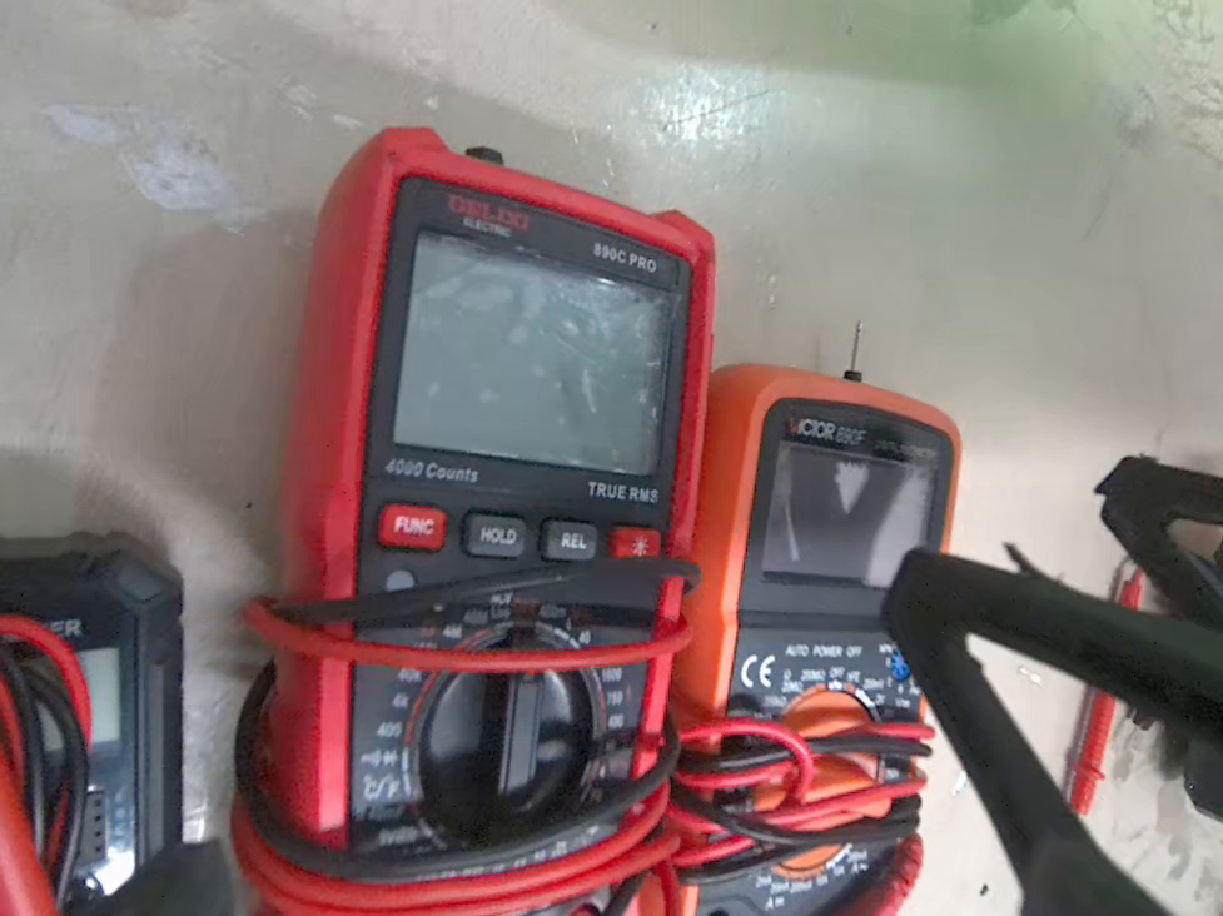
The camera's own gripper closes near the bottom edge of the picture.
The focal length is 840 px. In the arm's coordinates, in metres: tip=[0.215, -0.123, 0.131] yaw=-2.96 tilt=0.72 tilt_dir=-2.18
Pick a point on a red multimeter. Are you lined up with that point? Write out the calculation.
Red multimeter: at (511, 409)
Spot straight below the gripper: (441, 717)
Gap right in the image ~ 0.014 m
Gap up in the image ~ 0.051 m
Image right, in the arm's axes = (cos(yaw), sin(yaw)) = (cos(-2.96), sin(-2.96)) = (-0.984, -0.181)
Image up, in the arm's axes = (-sin(yaw), cos(yaw)) = (0.181, -0.984)
Move = gap right * image right + gap up * image up = 0.014 * (-0.984, -0.181) + 0.051 * (0.181, -0.984) = (-0.005, -0.053) m
Goal = tip + move = (0.215, -0.123) + (-0.005, -0.053) = (0.210, -0.176) m
Distance to move = sqrt((-0.005)**2 + (-0.053)**2) = 0.053 m
Lined up (within 0.02 m)? 0.053 >= 0.02, so no
